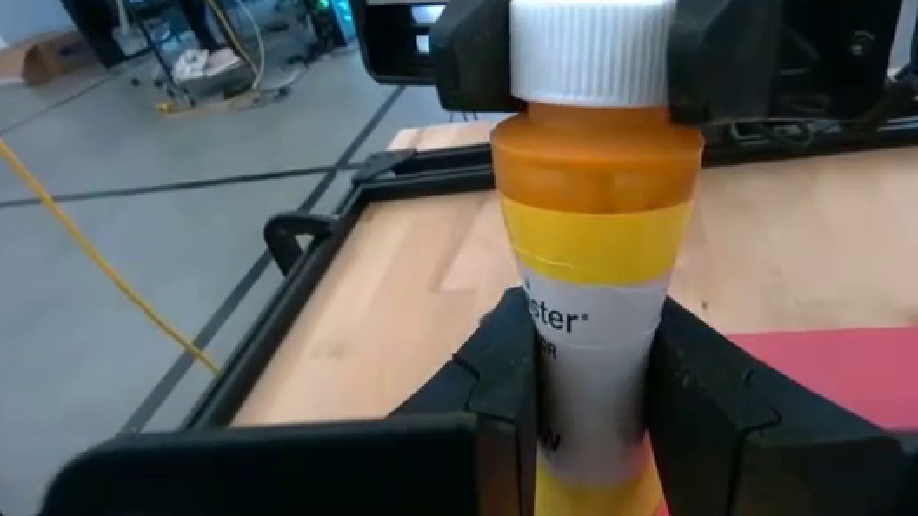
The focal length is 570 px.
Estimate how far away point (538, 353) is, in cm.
7.7
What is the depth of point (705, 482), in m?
0.068
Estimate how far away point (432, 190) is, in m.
0.600
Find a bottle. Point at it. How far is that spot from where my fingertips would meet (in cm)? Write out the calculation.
Where the fingertips would meet: at (589, 310), depth ≈ 11.0 cm
Bottle: at (595, 160), depth ≈ 7.0 cm
Ahead = object depth − fingertip depth = 7.0 − 11.0 = -4.0 cm
Right of the fingertips ≈ -0.3 cm
Down from the fingertips ≈ -2.5 cm
Total distance = √(ahead² + right² + down²) = √((-4.0)² + (-0.3)² + (-2.5)²) = 4.7 cm
